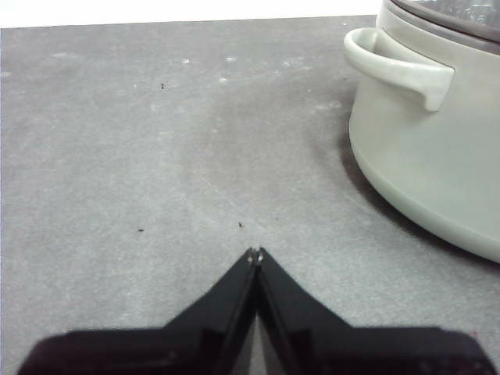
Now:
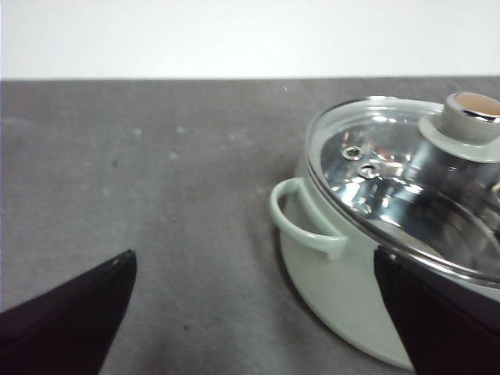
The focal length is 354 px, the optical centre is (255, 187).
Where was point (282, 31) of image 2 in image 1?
out of view
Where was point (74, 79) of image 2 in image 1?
[123, 23]
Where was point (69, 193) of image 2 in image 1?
[115, 109]
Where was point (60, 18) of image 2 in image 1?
out of view
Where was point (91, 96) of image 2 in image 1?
[139, 35]
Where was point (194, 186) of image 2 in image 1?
[246, 103]
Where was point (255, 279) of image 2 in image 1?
[319, 184]
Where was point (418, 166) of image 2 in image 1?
out of view
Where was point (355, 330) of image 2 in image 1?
[459, 215]
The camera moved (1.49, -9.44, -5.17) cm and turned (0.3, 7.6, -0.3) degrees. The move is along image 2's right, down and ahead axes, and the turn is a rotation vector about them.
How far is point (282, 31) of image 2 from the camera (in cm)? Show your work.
Same point in image 1: out of view, so can't triangulate
Depth ≈ 70.6 cm
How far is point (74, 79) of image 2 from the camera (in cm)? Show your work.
Same point in image 1: (123, 23)
Lens distortion: small
Without the rotation = (123, 23) rotated by (-0.3, -7.6, 0.3) degrees = (68, 14)
Disparity in y = 14 - 79 = -65 px
Pixels from centre = 14 - 187 = -173 px
Depth = (focal length × move down - pixels from centre × move ahead) / disparity = (354 × (-9.44) - (-173) × (-5.17)) / (-65) = (-3341.76 - 894.41) / (-65) = -4236.17 / (-65) = 65.2 cm
